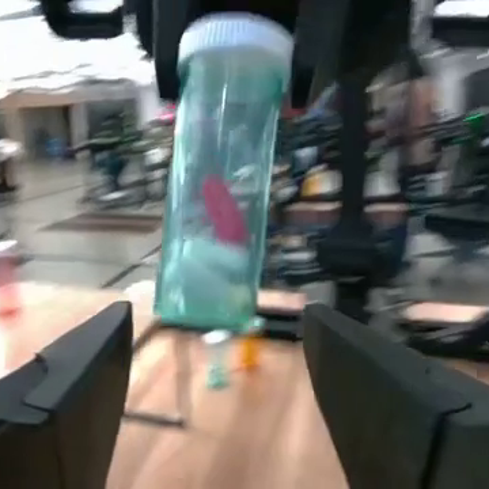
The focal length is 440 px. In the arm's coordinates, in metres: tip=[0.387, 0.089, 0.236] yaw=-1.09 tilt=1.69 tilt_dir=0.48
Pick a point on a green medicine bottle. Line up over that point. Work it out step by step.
Green medicine bottle: pixel (223, 204)
Going straight down, the gripper lands at: (226, 324)
Offset right in the image ≈ 0.001 m
Offset up in the image ≈ 0.002 m
Image right, in the arm's axes = (cos(yaw), sin(yaw)) = (cos(-1.09), sin(-1.09)) = (0.462, -0.887)
Image up, in the arm's axes = (-sin(yaw), cos(yaw)) = (0.887, 0.462)
Move = offset right × image right + offset up × image up = 0.001 × (0.462, -0.887) + 0.002 × (0.887, 0.462) = (0.002, 0.000) m
New position = tip + move = (0.387, 0.089) + (0.002, 0.000) = (0.389, 0.089) m
Length of the move = √(0.002² + 0.000²) = 0.002 m
Lined up before the move (within 0.02 m)? 0.002 < 0.02, so yes
